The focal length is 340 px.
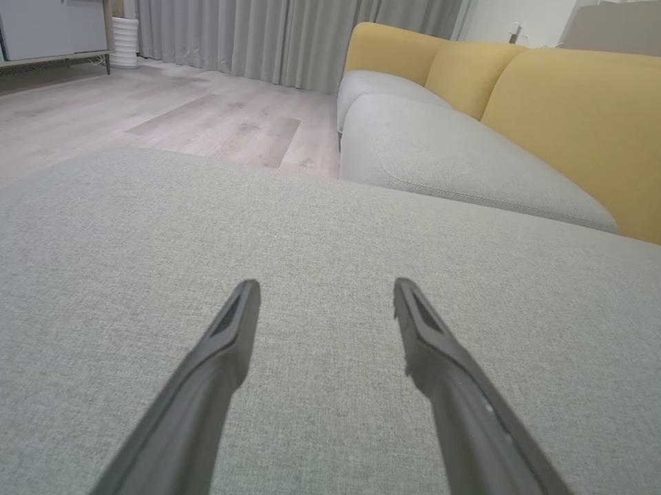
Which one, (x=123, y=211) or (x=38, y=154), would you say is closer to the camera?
(x=123, y=211)

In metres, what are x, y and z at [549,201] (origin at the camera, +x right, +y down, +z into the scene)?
(0.443, -0.093, 0.681)

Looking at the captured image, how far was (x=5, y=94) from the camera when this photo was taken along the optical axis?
1680 millimetres

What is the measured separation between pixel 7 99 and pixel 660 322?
2.510 metres

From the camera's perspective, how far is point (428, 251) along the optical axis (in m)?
0.321

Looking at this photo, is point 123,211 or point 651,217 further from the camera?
point 651,217

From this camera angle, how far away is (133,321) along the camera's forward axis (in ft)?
0.655

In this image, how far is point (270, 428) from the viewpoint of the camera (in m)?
0.166

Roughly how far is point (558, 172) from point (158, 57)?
3.907m

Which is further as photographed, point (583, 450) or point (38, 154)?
point (38, 154)

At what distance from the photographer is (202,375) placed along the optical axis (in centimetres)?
6.8

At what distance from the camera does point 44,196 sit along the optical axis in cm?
30.6

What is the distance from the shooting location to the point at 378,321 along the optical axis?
23.4 cm

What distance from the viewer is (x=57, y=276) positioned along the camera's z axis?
0.718ft

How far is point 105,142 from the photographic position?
1387mm

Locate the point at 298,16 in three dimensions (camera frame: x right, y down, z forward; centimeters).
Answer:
(-30.7, -221.3, 325.1)

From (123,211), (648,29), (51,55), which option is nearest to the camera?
(123,211)

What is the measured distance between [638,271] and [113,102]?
2.365 metres

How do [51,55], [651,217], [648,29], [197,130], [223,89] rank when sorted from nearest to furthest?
[651,217], [648,29], [197,130], [51,55], [223,89]

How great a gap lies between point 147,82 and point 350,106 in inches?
72.20

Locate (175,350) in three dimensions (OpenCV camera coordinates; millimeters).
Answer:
(-90, 60, 190)

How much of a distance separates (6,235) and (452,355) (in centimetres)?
33.2

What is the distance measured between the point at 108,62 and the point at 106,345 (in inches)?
124.47
